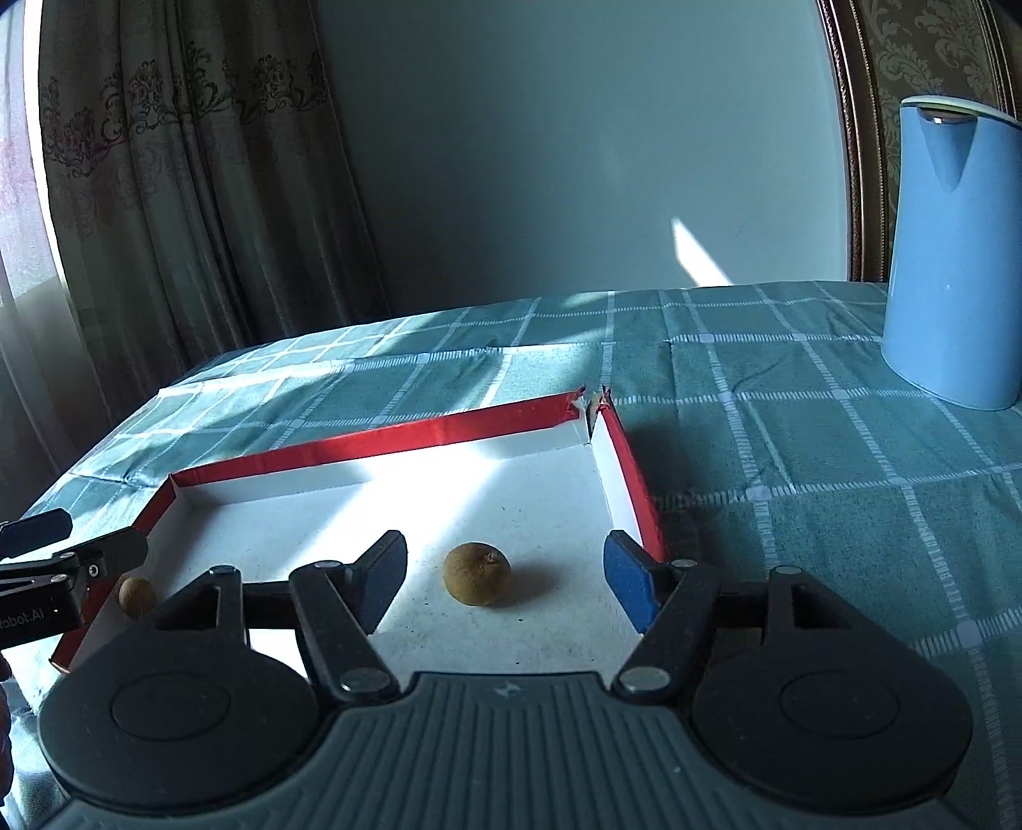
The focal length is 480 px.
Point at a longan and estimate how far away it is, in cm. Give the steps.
Location: (477, 572)
Endpoints: (443, 574), (510, 574)
Size in pixels = 510 - 443 = 67 px
Physical size ≈ 3.0 cm
Depth = focal length * physical size / size in pixels = 480 * 3.0 / 67 = 21.5 cm
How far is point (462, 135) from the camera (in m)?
1.010
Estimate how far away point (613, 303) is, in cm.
53.2
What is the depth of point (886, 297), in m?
0.431
